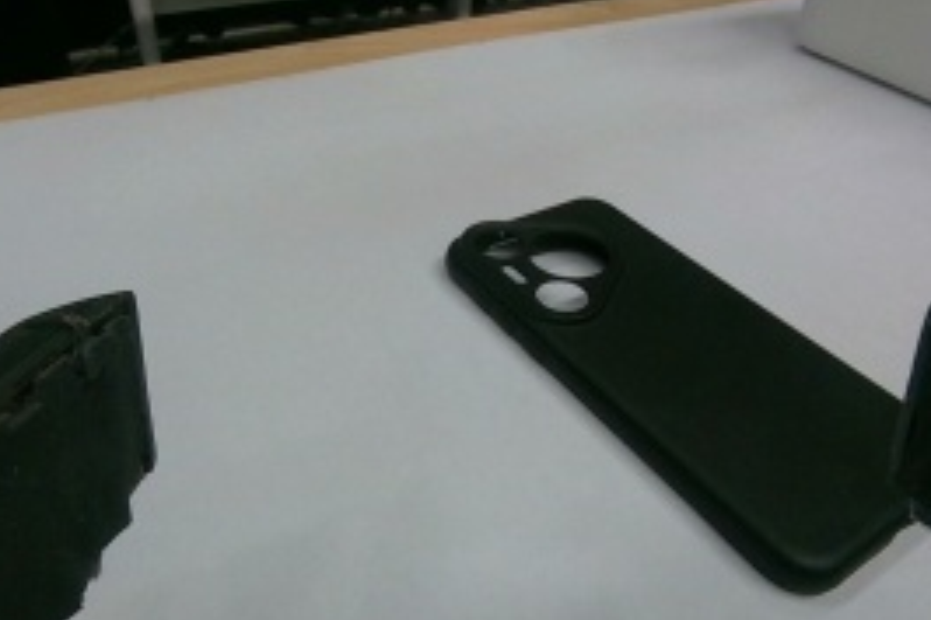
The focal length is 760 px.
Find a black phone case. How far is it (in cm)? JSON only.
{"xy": [680, 380], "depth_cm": 22.7}
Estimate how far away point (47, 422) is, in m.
0.069
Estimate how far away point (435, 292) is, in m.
0.272
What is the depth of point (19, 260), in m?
0.277
